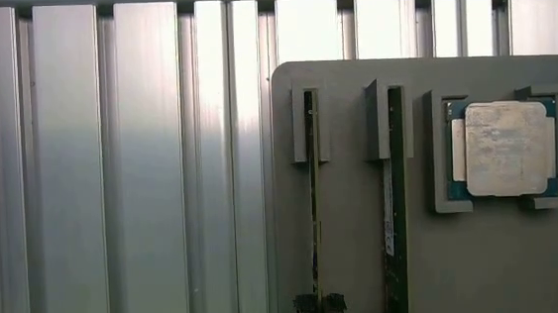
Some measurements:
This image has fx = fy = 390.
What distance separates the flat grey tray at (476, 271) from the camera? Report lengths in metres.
Around 0.189 m.
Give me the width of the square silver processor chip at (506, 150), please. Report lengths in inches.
Around 1.6 in.
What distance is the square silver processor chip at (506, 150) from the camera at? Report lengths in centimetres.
Around 17.5 cm.
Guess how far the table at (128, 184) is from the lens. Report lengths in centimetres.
Around 19.4 cm.
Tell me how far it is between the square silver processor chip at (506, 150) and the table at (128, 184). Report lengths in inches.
Around 7.1 in.
